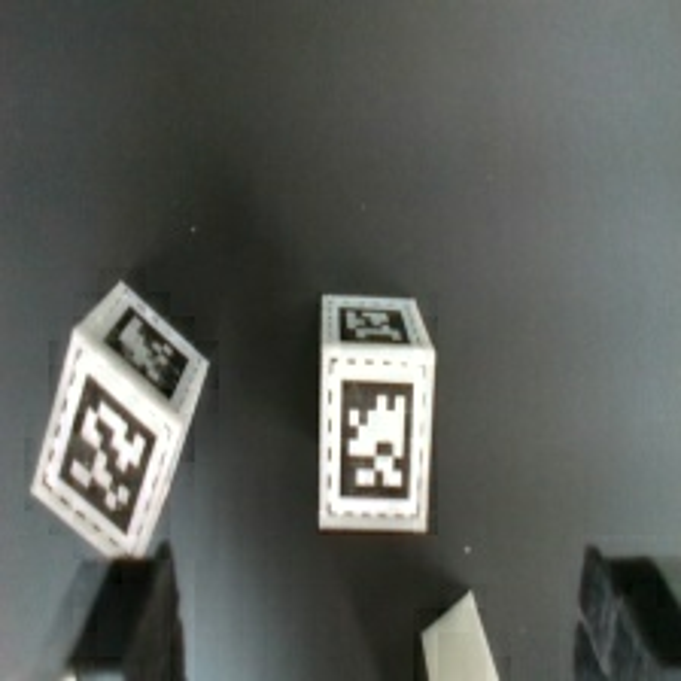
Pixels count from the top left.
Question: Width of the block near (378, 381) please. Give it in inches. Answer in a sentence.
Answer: Width-wise, the block near (378, 381) comes in at 1.2 inches.

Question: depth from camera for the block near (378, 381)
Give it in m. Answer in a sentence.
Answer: From the viewpoint of this photo, the block near (378, 381) is 0.129 metres away.

